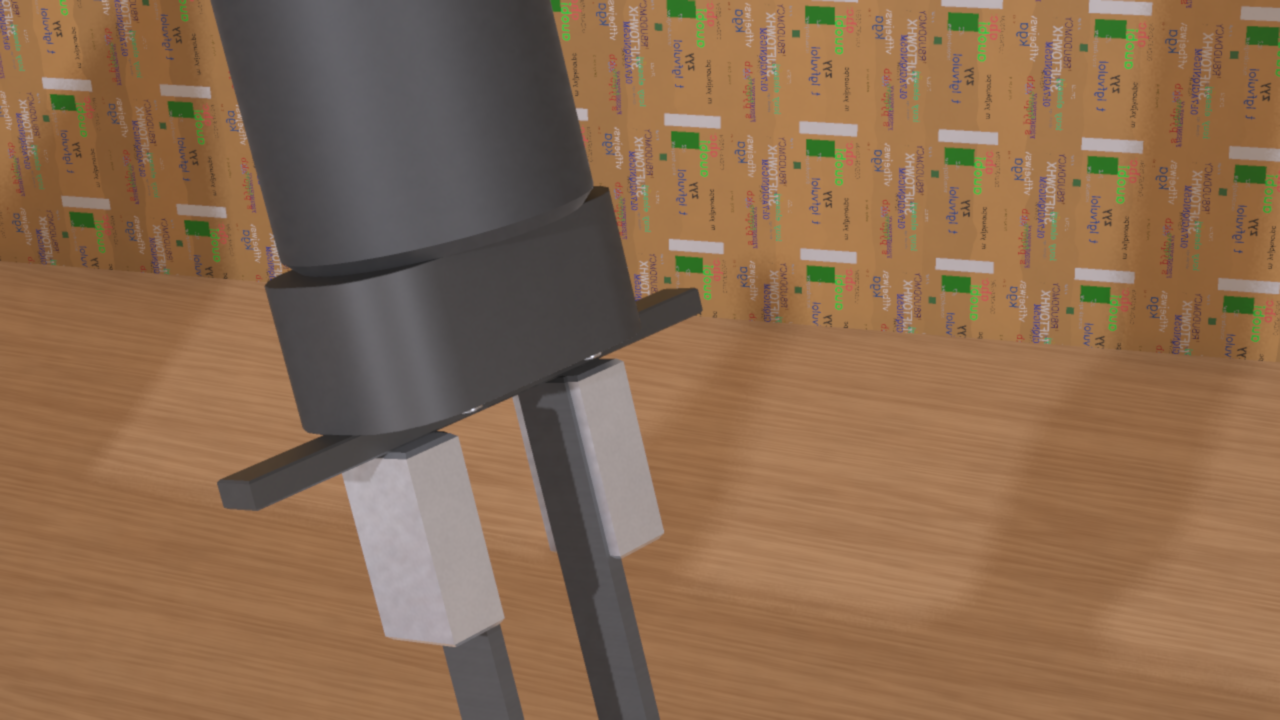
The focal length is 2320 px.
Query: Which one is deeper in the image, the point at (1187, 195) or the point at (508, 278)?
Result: The more distant is the point at (1187, 195).
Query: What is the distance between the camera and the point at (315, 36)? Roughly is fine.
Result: Roughly 0.4 meters from the viewpoint.
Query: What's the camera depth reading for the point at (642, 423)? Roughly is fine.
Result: I'd say 2.7 meters.
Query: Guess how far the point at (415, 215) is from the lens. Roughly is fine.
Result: Approximately 0.4 meters.
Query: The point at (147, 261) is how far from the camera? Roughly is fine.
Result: About 3.1 meters.
